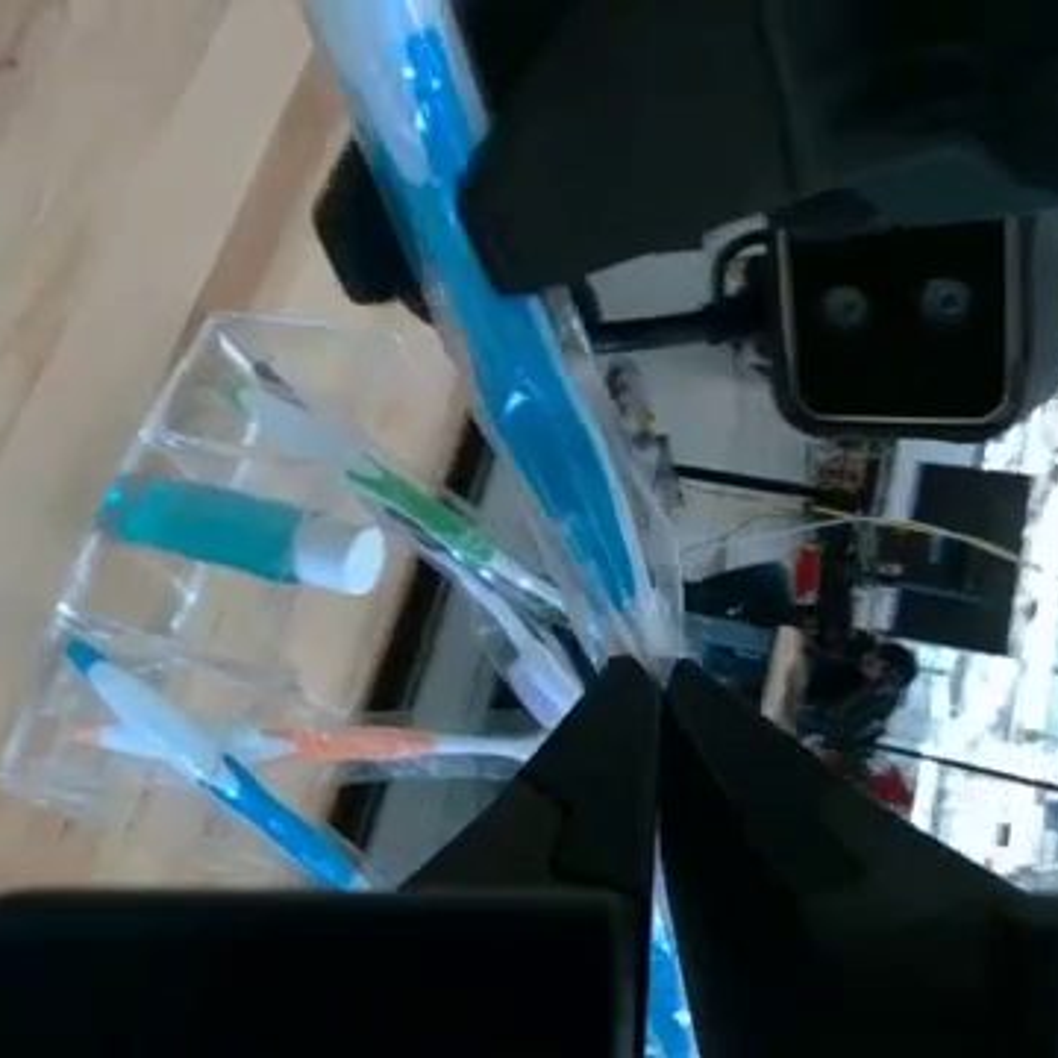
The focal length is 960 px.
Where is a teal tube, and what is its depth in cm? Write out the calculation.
Location: (224, 530)
Edge pixels: (234, 570), (252, 496)
Size in pixels = sqrt((252 - 234)^2 + (570 - 496)^2) = 76 px
Real size: about 2.6 cm
Depth = focal length * real size / size in pixels = 960 * 2.6 / 76 = 32.8 cm
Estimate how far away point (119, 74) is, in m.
0.30
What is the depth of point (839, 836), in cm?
6.5
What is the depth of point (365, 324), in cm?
45.4
